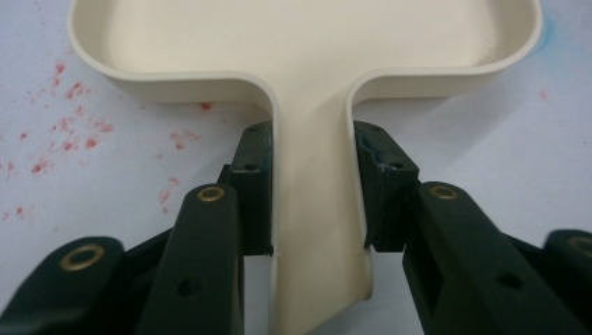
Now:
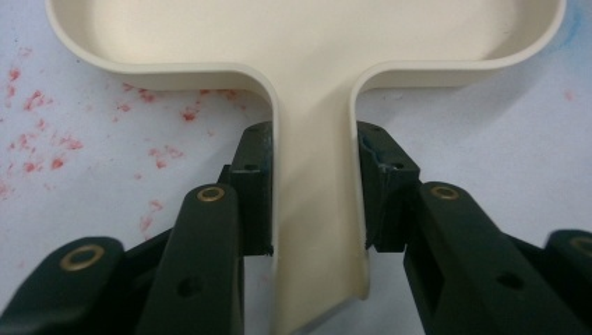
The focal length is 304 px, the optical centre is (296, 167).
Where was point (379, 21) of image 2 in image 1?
[375, 41]
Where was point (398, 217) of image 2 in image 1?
on the gripper
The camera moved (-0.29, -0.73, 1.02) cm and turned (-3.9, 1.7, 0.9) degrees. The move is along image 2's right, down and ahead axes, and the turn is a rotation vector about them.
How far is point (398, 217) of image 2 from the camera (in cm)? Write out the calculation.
In image 1: it moves with the camera, so can't triangulate
Depth: about 7.7 cm
